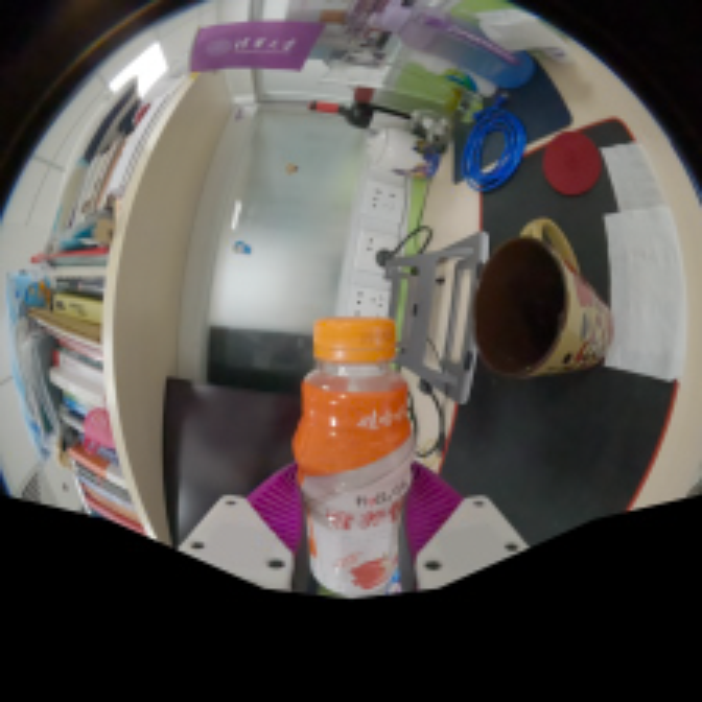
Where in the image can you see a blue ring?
(496, 145)

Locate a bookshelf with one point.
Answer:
(76,346)

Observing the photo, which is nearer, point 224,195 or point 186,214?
point 186,214

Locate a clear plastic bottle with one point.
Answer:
[352,459]

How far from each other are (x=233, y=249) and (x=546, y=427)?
58.0 centimetres

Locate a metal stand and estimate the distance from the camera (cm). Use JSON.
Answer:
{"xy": [427, 277], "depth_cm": 39.4}

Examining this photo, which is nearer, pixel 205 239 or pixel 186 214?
pixel 186 214

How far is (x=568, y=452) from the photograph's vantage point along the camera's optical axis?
0.17m

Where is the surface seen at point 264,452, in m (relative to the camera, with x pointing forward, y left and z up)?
(0.457, 0.160, -0.188)

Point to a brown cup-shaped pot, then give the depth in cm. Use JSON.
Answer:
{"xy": [540, 302], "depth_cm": 17.9}

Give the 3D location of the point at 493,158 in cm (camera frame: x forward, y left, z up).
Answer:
(27.8, -20.2, 27.5)

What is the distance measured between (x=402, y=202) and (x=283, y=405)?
1.539 feet

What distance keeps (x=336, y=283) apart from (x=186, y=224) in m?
0.33

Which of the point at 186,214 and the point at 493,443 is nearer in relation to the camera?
the point at 493,443

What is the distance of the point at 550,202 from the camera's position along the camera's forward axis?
0.20 metres

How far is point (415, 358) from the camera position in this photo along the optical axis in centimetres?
41.3

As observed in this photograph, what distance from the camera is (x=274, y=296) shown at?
52.2cm

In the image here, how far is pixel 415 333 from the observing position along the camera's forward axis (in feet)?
1.36

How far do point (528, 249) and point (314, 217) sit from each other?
1.519 feet

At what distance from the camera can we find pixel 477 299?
181 millimetres

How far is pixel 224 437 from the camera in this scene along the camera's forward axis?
0.44m

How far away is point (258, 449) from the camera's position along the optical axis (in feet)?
1.49
